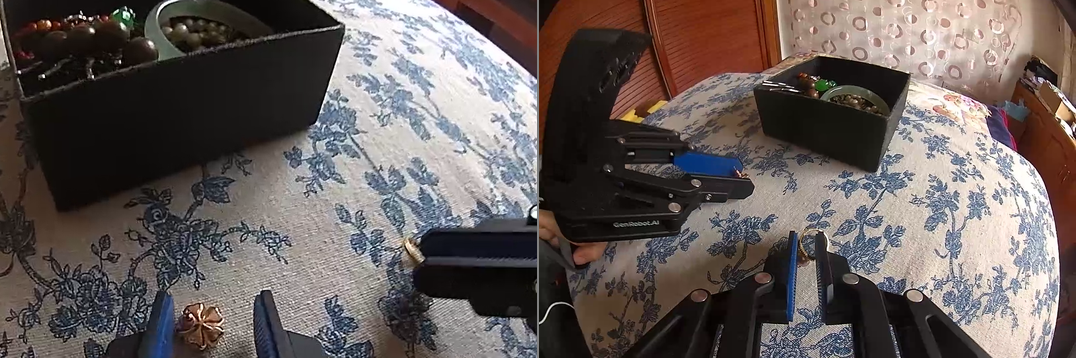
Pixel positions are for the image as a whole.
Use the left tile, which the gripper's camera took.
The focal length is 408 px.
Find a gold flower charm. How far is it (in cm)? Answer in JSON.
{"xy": [202, 326], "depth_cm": 12.3}
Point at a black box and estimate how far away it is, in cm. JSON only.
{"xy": [175, 122], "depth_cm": 14.6}
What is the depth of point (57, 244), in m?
0.144
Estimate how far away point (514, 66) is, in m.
0.278
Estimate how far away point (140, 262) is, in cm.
14.3
